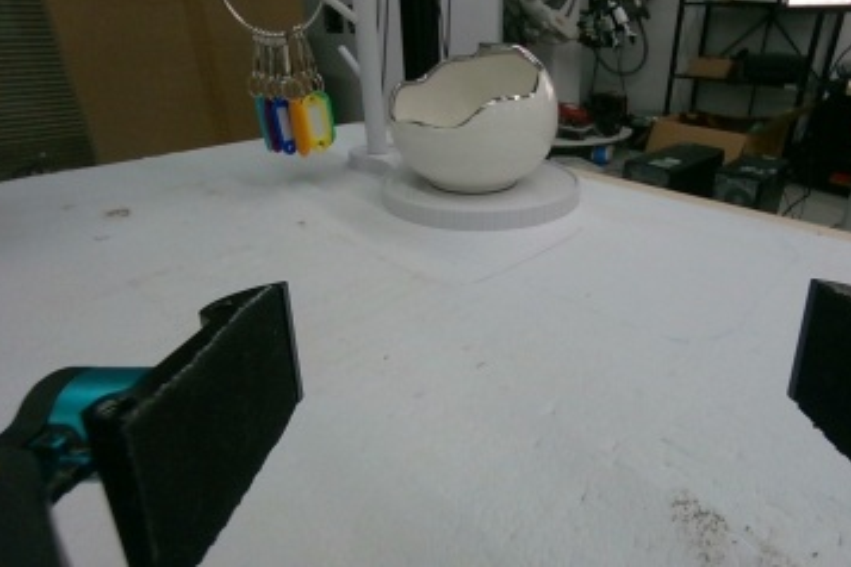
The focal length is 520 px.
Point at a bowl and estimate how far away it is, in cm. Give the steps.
Location: (501, 139)
Edge pixels: (403, 160), (550, 86)
Size in the image = √((550 − 403)² + (160 − 86)²) = 165 px
Real size ≈ 12.3 cm
Depth = focal length × real size / size in the image = 520 × 12.3 / 165 = 38.8 cm
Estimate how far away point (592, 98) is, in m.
3.422
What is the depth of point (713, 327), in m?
0.262
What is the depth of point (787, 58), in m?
2.515
